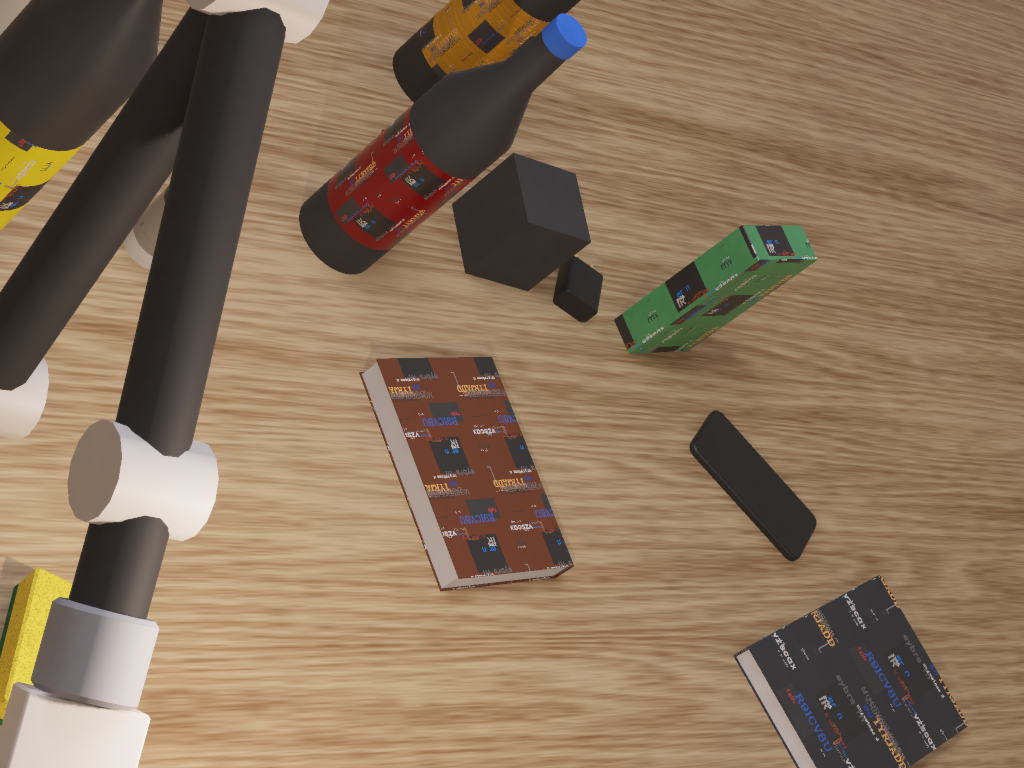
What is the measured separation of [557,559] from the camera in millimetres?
1863

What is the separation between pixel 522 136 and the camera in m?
2.156

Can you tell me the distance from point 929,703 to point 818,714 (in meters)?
0.163

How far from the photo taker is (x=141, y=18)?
1463mm

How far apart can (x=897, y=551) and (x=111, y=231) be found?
44.83 inches

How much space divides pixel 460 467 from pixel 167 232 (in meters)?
0.664

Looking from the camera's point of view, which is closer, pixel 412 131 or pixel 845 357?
pixel 412 131

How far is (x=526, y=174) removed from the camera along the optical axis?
1979 millimetres

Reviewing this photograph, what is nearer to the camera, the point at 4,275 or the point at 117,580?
the point at 117,580

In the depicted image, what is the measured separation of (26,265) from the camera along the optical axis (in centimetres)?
131.1

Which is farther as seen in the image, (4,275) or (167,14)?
(167,14)

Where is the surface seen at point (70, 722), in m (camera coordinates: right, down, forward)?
(-0.228, 0.175, 1.196)

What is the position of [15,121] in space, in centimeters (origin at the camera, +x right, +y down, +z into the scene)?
(-32.3, -17.1, 150.7)

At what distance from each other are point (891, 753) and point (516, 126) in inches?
26.24

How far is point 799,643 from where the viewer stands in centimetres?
202.6

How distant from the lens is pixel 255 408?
175.9 centimetres

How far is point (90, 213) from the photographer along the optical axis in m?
1.280
